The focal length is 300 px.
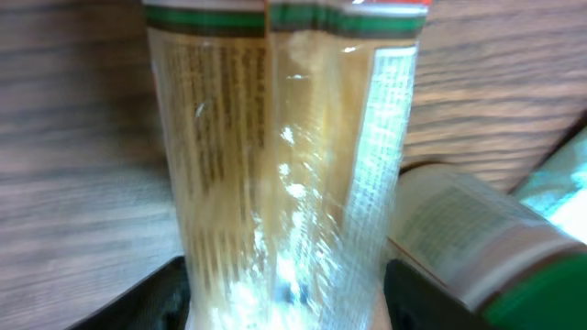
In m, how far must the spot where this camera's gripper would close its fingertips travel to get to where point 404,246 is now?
0.046

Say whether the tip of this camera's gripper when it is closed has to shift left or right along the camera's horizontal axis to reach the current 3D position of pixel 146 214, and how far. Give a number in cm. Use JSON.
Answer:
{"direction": "left", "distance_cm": 5.2}

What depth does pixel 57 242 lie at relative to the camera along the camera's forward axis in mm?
102

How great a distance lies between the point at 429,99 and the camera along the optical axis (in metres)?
0.122

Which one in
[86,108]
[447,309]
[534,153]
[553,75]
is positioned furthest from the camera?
[534,153]

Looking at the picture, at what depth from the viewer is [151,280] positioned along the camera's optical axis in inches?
2.94

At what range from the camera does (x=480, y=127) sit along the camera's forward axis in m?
0.139

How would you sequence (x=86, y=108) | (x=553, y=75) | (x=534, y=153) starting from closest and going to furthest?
(x=86, y=108), (x=553, y=75), (x=534, y=153)

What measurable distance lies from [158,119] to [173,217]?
3.9 cm

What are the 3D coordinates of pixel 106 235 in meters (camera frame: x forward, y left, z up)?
(0.106, 0.066, -0.026)

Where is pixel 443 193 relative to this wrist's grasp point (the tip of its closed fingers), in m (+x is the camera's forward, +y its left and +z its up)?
(0.020, -0.059, 0.023)

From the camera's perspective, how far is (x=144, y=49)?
8.4 centimetres

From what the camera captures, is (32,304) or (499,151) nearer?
(32,304)

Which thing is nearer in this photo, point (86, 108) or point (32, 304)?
point (86, 108)

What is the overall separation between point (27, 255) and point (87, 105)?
59 millimetres

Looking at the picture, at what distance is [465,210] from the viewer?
105mm

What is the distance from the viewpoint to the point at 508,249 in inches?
3.50

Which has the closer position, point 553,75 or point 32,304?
point 32,304

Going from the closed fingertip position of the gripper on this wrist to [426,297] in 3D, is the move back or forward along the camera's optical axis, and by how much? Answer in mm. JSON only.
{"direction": "back", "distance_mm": 27}

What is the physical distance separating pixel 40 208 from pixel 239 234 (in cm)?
6.7

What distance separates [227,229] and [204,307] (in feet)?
0.097

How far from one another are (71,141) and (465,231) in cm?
12.9

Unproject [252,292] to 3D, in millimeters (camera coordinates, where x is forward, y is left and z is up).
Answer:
(93, 12, -40)

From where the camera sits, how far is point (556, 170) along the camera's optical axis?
0.514ft

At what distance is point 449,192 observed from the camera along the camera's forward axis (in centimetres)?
11.4

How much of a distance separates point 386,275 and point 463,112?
3.31 inches

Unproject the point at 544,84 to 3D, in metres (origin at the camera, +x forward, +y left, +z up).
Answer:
(0.139, -0.119, 0.037)
